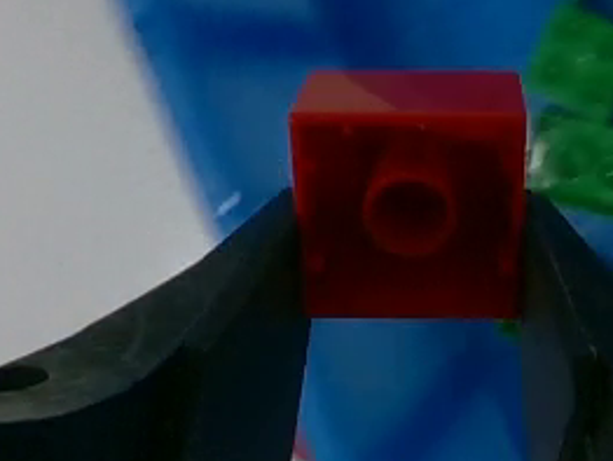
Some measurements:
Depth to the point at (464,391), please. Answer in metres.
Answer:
The depth is 0.325 m.
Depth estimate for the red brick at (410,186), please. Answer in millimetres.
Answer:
Estimated at 131 mm.
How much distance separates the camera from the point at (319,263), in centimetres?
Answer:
About 13.8 cm from the camera.
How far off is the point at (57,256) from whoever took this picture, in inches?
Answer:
Close to 16.4 in.
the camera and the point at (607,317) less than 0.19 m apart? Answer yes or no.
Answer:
Yes.
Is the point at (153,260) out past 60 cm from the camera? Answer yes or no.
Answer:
No.
